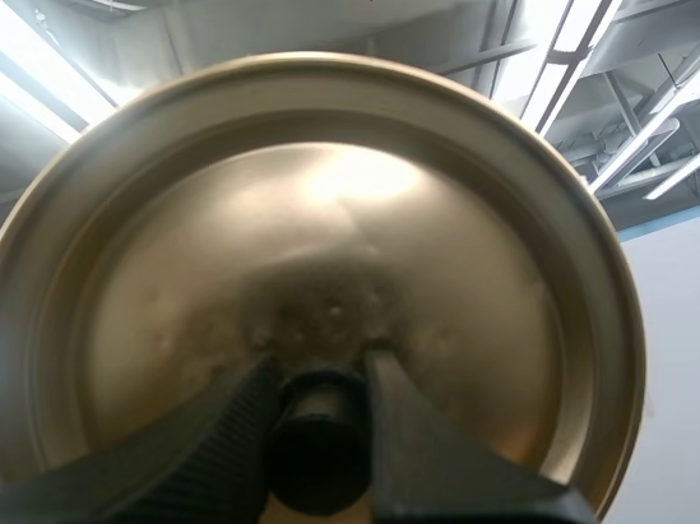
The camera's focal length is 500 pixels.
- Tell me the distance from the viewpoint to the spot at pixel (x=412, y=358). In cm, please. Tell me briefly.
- Roughly 13.9 centimeters.
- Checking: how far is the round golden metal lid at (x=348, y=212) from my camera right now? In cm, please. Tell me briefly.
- 13.6 centimeters or so.
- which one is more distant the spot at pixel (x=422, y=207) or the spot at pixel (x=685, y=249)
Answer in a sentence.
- The spot at pixel (x=685, y=249) lies farther out.
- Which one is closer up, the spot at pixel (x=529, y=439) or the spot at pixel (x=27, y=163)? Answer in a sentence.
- The spot at pixel (x=529, y=439) is closer.
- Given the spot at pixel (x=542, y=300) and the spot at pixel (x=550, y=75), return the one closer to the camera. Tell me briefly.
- The spot at pixel (x=542, y=300), I think.
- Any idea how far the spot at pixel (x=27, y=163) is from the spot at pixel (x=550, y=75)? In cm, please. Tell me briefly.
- 239.4 centimeters
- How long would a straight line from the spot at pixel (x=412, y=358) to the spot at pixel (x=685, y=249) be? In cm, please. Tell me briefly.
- About 50.6 centimeters.
